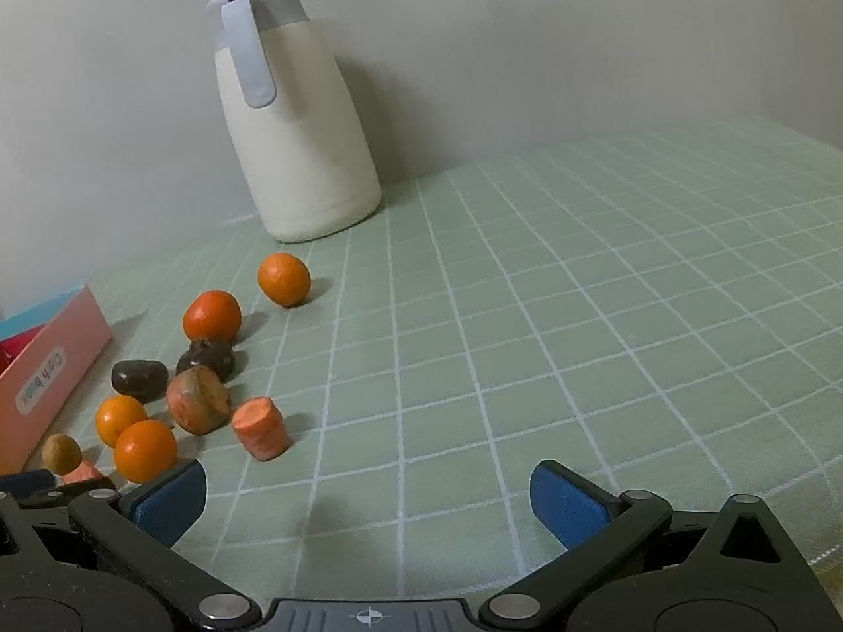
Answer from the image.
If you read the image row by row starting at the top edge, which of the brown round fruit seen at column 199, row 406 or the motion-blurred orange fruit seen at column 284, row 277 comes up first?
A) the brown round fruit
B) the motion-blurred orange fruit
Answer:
B) the motion-blurred orange fruit
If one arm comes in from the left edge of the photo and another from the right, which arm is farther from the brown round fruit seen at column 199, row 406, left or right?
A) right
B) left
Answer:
A) right
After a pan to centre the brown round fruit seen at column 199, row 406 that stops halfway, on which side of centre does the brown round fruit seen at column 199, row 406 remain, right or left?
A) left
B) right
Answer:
A) left
